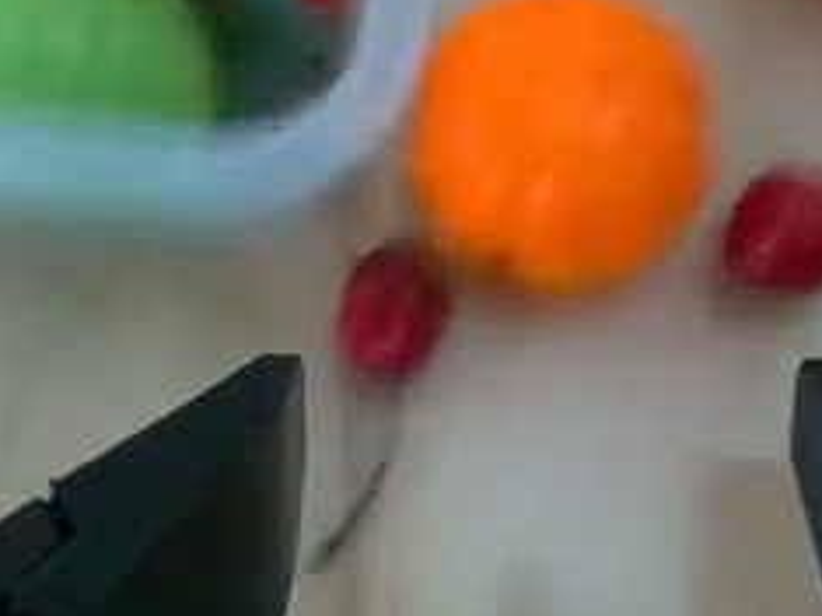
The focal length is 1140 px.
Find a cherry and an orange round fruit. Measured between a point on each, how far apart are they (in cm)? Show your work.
Cherry: pixel (390, 323), depth: about 19.2 cm
Orange round fruit: pixel (561, 96), depth: about 18.2 cm
Offset in the image plane: about 4.7 cm
Depth offset = 19.2 - 18.2 = 1.0 cm
Total distance = sqrt(offset in the image plane^2 + depth offset^2) = sqrt(4.7^2 + 1.0^2) = 4.8 cm
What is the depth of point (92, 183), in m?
0.14
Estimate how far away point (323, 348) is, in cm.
20.1
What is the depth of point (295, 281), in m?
0.21
